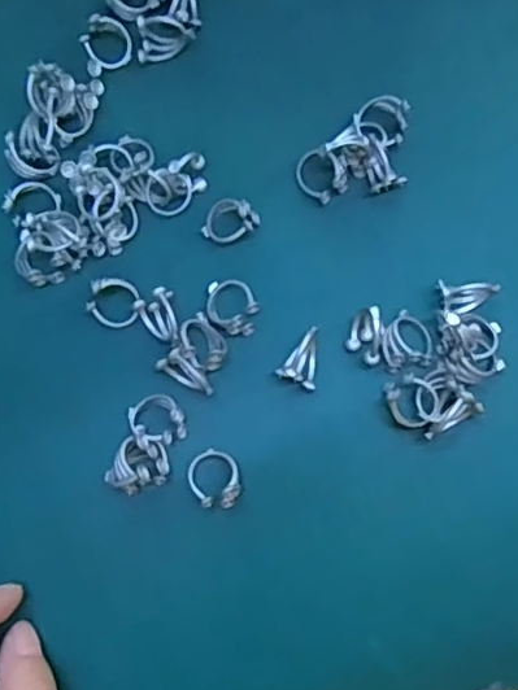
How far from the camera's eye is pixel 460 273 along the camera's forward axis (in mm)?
319

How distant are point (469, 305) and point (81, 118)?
189 millimetres

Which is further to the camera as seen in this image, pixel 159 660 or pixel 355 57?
pixel 355 57

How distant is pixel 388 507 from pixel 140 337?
126mm

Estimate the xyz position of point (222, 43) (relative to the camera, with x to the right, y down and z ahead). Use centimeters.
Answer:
(-1.7, -14.1, 34.1)

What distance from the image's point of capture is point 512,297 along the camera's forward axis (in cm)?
31.6

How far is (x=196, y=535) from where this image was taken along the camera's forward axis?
0.991 feet

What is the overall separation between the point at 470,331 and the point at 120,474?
0.517 ft

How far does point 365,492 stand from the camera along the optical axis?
0.31 metres

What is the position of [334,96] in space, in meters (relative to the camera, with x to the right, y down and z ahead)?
(0.035, -0.115, 0.338)

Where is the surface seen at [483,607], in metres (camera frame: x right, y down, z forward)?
(0.090, 0.106, 0.297)

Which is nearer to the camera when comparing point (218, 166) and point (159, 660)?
point (159, 660)

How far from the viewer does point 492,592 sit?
0.30 metres

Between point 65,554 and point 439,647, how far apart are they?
155 millimetres

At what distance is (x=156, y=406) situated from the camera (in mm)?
307

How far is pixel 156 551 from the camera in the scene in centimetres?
30.3

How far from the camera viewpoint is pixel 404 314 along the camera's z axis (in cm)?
31.5

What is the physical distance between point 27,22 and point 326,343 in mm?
207

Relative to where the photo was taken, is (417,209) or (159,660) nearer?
(159,660)

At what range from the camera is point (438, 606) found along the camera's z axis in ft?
0.97

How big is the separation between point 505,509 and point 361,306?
10.3 cm
